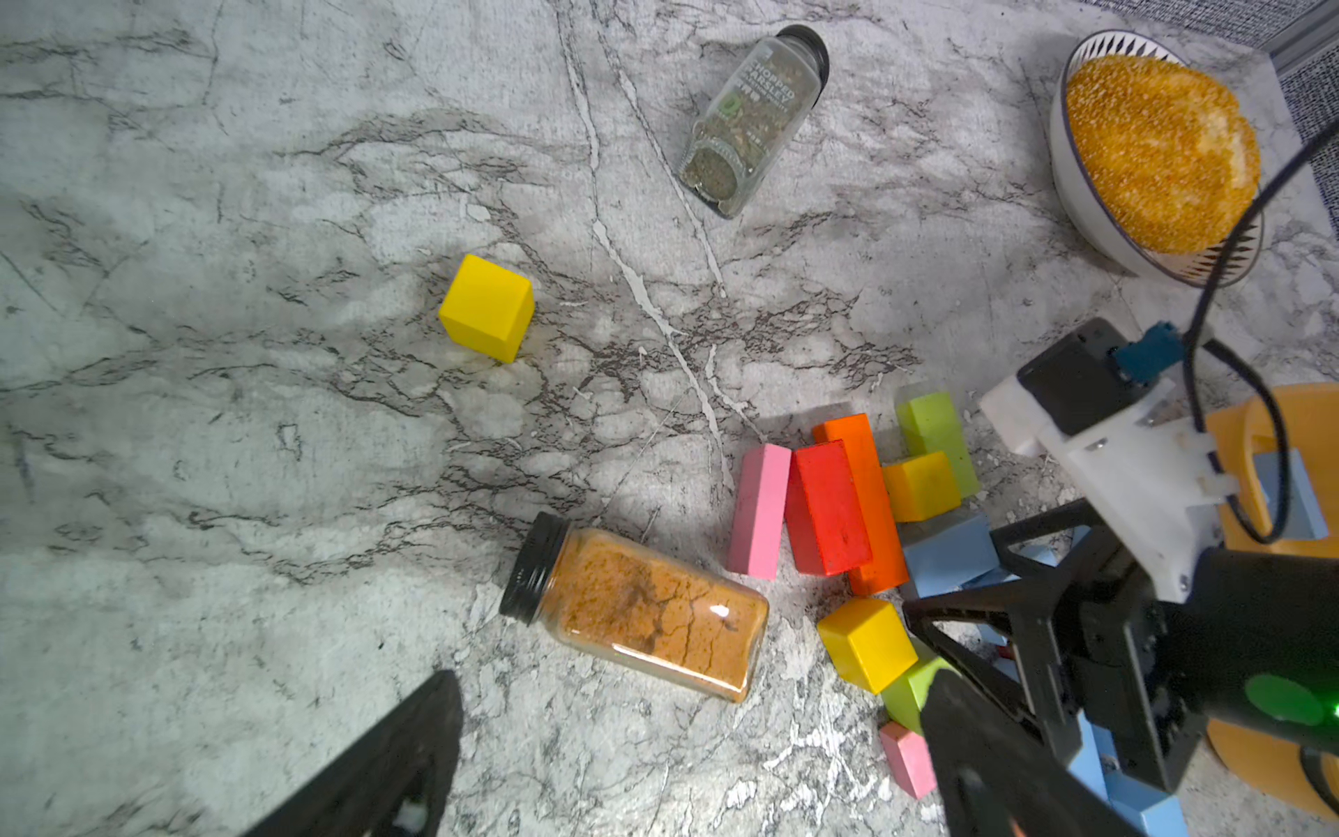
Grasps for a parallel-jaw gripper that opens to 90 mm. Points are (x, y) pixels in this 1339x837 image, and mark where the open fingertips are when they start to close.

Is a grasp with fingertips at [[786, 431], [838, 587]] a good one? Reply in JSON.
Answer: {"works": true}

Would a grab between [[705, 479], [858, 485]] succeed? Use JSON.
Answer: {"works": true}

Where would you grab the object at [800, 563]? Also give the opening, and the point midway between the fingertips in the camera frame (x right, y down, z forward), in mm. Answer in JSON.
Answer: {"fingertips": [[774, 430], [793, 598]], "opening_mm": 81, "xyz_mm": [52, 41, 242]}

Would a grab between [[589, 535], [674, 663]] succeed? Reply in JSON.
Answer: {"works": false, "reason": "too_narrow"}

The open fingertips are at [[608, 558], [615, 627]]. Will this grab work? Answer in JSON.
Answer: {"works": false, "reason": "too_narrow"}

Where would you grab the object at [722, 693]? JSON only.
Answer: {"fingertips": [[604, 680], [657, 524]]}

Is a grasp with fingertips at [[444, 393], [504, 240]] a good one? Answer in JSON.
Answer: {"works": true}

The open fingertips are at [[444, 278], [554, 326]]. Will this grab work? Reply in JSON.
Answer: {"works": true}

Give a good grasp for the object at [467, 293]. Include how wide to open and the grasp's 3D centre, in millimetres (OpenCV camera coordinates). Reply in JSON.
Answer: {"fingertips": [[437, 296], [547, 342]], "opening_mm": 52, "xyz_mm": [-90, -47, 221]}

